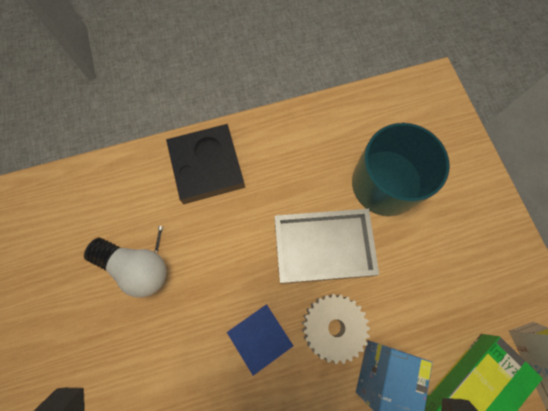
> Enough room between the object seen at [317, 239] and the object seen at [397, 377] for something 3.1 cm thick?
yep
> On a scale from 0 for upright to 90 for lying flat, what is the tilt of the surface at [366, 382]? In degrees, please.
0
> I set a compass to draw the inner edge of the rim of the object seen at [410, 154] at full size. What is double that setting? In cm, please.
7.2
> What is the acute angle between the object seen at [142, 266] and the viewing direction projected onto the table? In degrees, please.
66
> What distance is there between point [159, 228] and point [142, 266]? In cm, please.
5.7
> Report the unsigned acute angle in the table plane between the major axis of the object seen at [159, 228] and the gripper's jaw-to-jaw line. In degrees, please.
86
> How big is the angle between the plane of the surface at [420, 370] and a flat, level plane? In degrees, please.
0
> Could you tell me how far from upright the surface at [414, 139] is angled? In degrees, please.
1
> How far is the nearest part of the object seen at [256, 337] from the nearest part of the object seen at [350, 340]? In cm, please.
1.2
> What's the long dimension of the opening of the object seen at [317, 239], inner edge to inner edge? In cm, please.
8.5
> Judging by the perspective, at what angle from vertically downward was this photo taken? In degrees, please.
16
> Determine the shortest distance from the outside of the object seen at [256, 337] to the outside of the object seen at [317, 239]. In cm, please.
2.3
